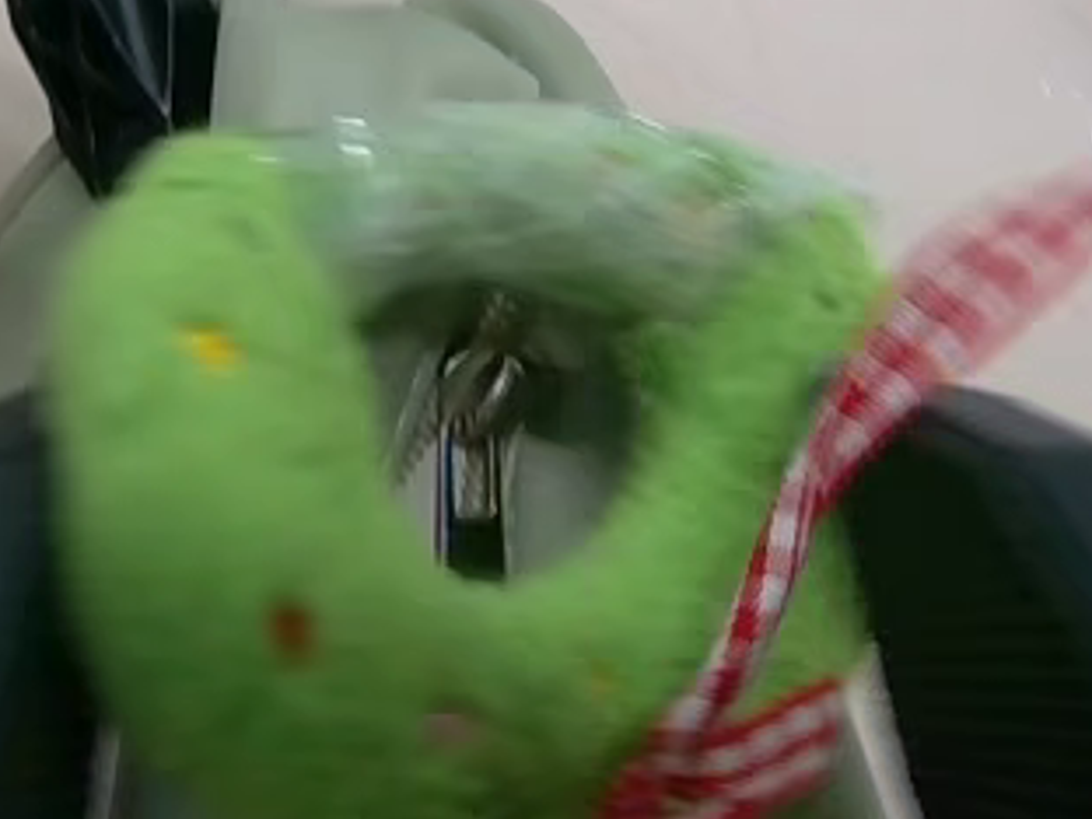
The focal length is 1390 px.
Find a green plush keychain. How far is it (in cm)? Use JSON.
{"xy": [404, 729], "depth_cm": 6.8}
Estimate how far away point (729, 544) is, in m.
0.083
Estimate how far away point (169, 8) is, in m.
0.158
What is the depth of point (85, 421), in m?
0.071
